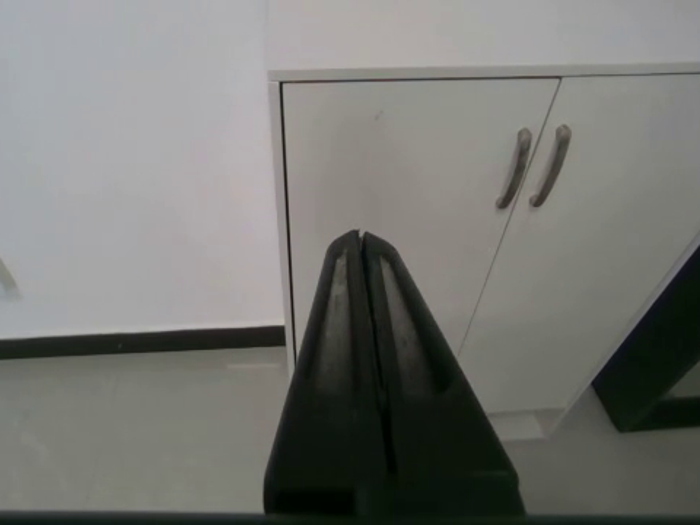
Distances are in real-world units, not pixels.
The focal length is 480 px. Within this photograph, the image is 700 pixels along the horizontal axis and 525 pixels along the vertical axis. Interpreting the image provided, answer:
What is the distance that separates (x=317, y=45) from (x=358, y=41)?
36 mm

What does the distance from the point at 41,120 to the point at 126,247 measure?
0.241 metres

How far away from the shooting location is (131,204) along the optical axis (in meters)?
0.745

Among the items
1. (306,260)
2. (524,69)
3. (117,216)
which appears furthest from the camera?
(117,216)

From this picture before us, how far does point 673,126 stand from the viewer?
1.492 feet

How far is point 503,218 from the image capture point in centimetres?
50.7

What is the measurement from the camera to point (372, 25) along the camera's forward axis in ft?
1.394

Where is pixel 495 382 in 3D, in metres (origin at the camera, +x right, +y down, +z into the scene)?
(0.225, 0.188, 0.760)

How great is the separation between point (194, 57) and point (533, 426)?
2.834 ft

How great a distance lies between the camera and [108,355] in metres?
0.984

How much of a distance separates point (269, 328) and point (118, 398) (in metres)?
0.328

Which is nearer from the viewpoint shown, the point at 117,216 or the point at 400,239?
the point at 400,239

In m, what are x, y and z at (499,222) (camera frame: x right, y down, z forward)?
(0.155, -0.042, 0.511)

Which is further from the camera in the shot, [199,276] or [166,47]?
[199,276]

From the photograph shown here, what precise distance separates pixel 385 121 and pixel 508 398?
57.5 cm

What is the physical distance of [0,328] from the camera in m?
0.908

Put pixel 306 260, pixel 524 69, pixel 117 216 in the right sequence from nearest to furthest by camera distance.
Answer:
pixel 524 69
pixel 306 260
pixel 117 216

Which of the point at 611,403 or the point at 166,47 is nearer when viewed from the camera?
the point at 166,47

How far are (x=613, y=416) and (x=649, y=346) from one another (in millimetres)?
180

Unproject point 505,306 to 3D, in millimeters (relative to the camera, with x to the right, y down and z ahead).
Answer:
(196, 57, 619)

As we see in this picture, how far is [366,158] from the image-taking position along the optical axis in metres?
0.426

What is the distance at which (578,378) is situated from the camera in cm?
77.2

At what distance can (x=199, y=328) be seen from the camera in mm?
969
